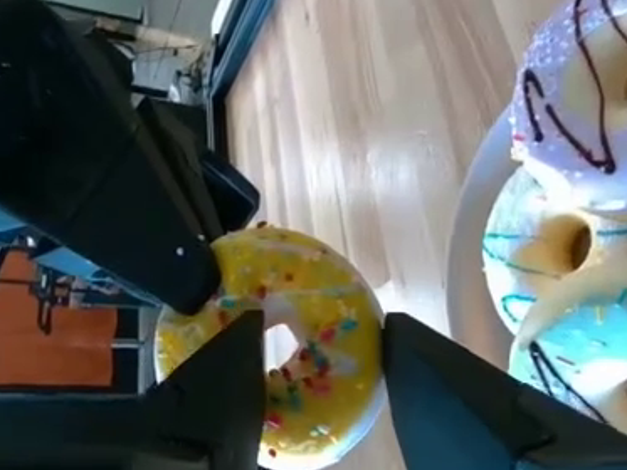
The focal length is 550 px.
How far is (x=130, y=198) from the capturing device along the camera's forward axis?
0.361 ft

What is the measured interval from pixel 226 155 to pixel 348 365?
2.133 feet

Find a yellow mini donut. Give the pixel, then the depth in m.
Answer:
(321, 402), 0.101 m

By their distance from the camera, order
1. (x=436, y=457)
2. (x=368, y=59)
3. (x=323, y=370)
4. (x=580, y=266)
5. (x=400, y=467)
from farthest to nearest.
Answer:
(x=368, y=59), (x=400, y=467), (x=580, y=266), (x=323, y=370), (x=436, y=457)

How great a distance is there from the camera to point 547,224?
213 millimetres

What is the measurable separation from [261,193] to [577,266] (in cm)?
42.2

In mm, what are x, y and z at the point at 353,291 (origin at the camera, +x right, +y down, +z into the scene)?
(8, 11, 108)

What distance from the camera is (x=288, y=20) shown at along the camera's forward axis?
588 millimetres

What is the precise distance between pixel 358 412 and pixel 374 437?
272 mm

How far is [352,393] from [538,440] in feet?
0.147

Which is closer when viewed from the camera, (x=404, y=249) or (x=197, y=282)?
(x=197, y=282)

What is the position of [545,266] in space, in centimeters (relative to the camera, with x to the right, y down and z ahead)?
(8.8, 1.2, 21.1)

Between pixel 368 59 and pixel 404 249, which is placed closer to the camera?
pixel 404 249

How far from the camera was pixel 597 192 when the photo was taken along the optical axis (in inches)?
6.37

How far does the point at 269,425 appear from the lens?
0.100 m

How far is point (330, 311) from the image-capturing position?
0.347ft

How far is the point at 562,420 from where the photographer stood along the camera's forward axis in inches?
2.61

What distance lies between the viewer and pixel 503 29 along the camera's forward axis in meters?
0.293
